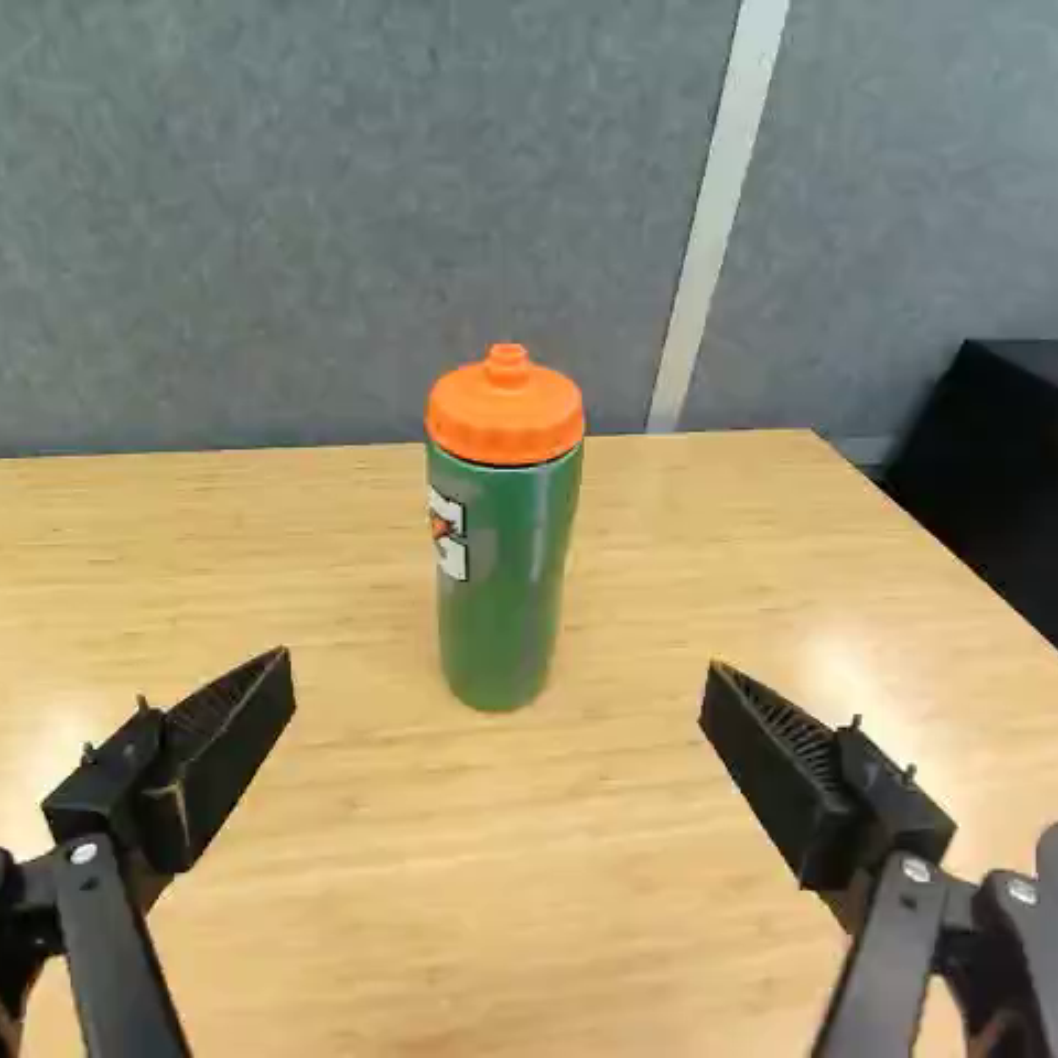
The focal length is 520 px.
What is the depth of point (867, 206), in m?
0.513
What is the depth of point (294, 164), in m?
0.431
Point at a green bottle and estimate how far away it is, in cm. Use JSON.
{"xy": [503, 413], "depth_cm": 20.4}
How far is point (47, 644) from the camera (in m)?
0.358
